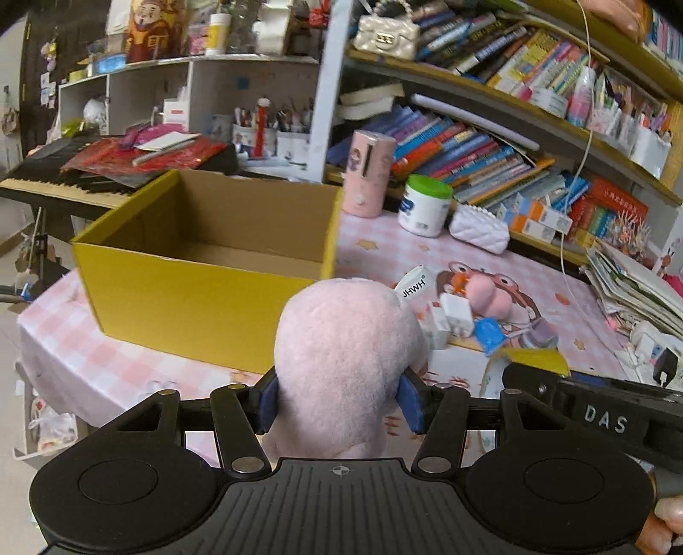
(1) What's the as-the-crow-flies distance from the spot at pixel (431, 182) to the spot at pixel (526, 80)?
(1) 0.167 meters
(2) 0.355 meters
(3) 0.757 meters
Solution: (2)
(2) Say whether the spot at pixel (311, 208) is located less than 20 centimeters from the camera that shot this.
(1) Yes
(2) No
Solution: (2)
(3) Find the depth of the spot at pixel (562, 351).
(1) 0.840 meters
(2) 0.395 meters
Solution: (2)
